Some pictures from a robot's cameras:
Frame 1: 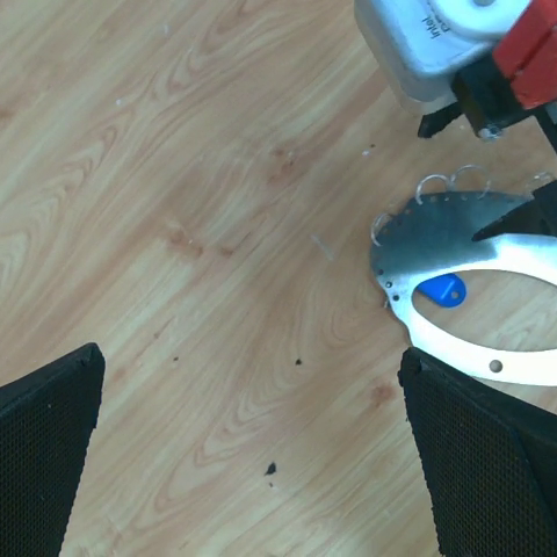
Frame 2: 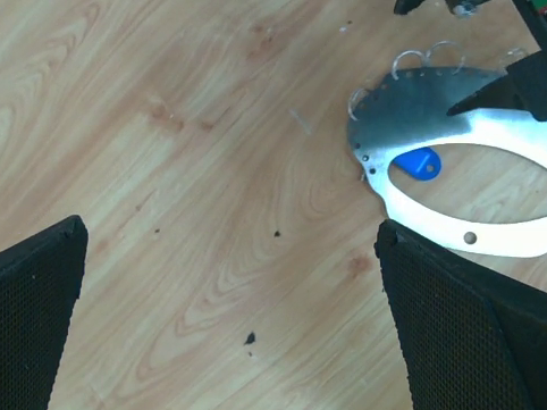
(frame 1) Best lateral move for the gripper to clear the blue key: left.
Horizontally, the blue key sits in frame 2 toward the right.
